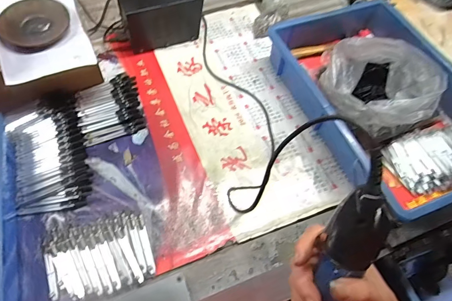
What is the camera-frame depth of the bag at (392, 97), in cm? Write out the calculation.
Edge pixels: (330, 49), (433, 117)
Real size across the line of sight ≈ 22.8 cm
Apparent size = √((433 - 330)² + (117 - 49)²) = 123 px
Focal length ≈ 310 px
Depth = focal length × real size / apparent size = 310 × 22.8 / 123 = 57.5 cm
